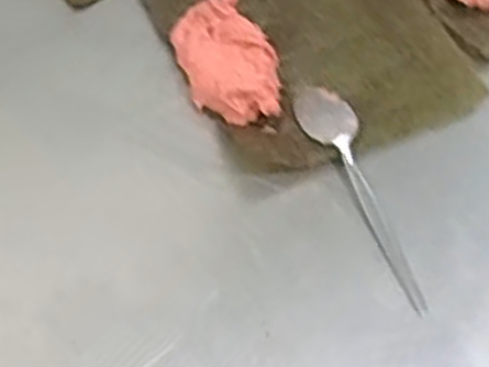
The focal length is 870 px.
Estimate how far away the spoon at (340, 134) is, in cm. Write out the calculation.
Edge pixels: (294, 96), (426, 308)
Physical span across the view: about 16.2 cm
Apparent span = sqrt((426 - 294)^2 + (308 - 96)^2) = 250 px
Depth = focal length * physical span / apparent span = 870 * 16.2 / 250 = 56.4 cm
